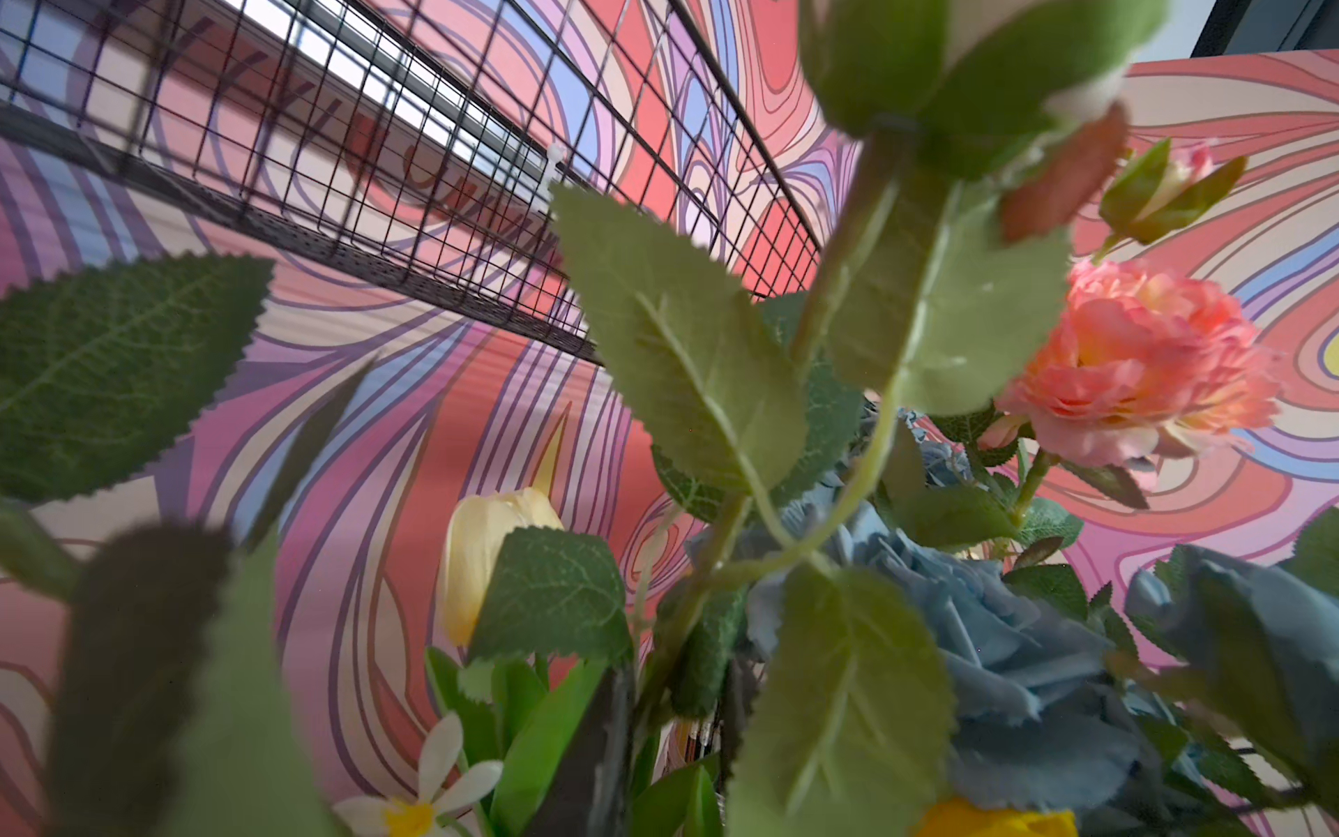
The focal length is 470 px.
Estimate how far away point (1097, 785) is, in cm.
10.2
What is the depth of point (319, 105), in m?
0.204
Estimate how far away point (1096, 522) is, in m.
0.554
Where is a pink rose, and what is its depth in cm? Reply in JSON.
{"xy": [1151, 376], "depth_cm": 14.2}
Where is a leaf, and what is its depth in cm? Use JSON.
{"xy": [123, 341], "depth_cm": 6.5}
